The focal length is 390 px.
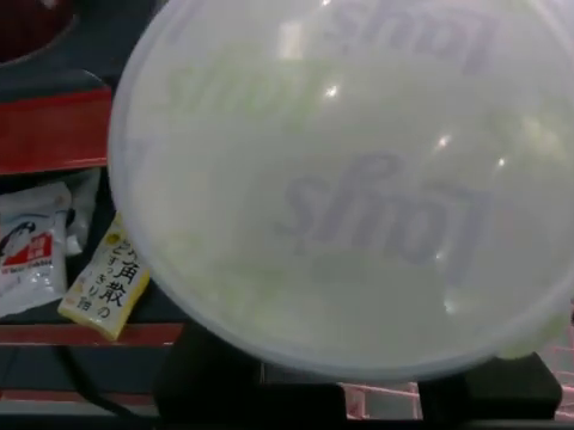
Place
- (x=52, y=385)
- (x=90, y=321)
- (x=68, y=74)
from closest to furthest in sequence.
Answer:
(x=68, y=74)
(x=90, y=321)
(x=52, y=385)

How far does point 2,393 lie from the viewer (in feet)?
3.441

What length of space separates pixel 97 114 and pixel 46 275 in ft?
1.781

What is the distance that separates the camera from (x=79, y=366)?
101.8 centimetres

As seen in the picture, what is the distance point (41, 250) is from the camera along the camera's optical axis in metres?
0.655

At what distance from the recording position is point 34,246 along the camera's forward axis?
661 mm

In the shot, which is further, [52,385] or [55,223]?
[52,385]

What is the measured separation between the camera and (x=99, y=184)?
2.501ft

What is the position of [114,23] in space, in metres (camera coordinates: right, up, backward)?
(-0.097, 0.108, -0.223)

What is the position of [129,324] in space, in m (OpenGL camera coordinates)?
(-0.236, -0.165, -0.597)

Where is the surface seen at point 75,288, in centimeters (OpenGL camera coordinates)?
(-32.8, -11.5, -62.0)

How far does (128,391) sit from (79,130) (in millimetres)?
922

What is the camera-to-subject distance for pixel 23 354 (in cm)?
107.5

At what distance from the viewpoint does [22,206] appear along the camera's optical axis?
2.307ft

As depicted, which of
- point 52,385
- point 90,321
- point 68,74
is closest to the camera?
point 68,74

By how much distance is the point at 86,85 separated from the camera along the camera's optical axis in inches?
7.96

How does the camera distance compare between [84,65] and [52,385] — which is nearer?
[84,65]

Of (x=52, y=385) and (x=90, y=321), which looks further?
(x=52, y=385)

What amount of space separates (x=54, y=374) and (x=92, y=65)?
3.527 ft

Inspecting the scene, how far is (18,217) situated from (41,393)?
1.900ft

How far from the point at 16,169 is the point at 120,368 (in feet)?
2.933

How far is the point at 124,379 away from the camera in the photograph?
0.975m

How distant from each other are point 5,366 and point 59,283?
25.30 inches
